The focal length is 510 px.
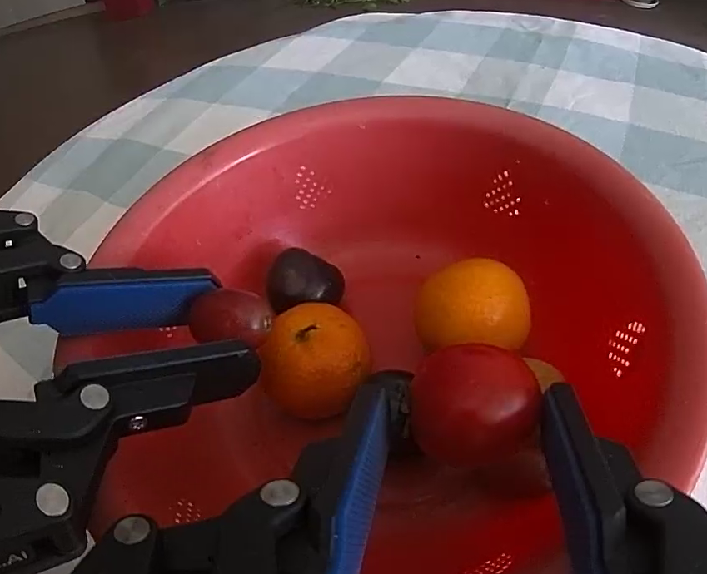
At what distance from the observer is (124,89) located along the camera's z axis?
1.655m

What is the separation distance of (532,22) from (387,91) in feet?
0.514

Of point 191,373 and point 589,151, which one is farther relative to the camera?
point 589,151

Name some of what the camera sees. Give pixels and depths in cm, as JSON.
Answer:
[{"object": "round red apple", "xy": [474, 403], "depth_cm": 10.9}, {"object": "plum", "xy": [227, 317], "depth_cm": 14.1}]

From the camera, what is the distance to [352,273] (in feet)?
0.703

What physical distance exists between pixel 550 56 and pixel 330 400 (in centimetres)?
29.2

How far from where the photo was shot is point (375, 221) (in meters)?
0.215

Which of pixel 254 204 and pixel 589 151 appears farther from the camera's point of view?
pixel 254 204

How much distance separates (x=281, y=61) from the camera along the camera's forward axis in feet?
1.198

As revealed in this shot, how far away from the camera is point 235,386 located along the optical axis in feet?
0.449

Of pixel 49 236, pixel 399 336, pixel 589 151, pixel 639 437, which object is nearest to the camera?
pixel 639 437

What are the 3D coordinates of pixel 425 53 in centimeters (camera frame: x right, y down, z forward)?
(4.7, -16.9, 34.1)

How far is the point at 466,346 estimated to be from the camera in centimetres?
12.0

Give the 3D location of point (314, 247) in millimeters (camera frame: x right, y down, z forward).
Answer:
(-17, -17, 218)

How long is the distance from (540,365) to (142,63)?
207.1 centimetres

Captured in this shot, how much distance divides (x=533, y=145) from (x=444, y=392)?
0.350 feet

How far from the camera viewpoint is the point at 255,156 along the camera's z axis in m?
0.197

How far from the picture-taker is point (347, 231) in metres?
0.218
